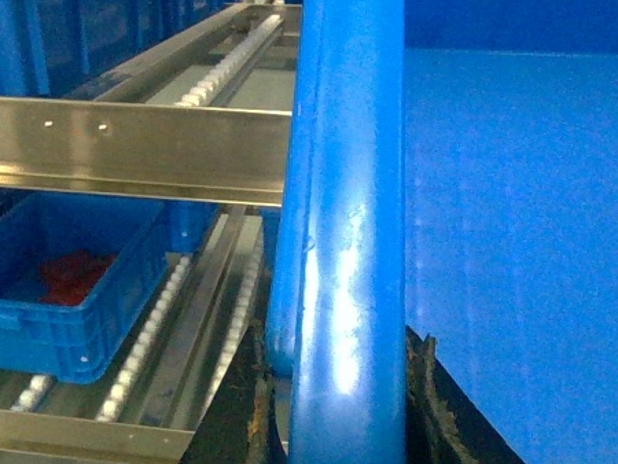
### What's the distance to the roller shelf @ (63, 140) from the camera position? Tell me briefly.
I'd estimate 535mm.

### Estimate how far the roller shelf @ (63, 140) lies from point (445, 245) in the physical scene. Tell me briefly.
Approximately 424mm.

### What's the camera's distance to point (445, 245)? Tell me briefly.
Somewhere near 255mm.

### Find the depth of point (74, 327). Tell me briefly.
I'd estimate 904mm.

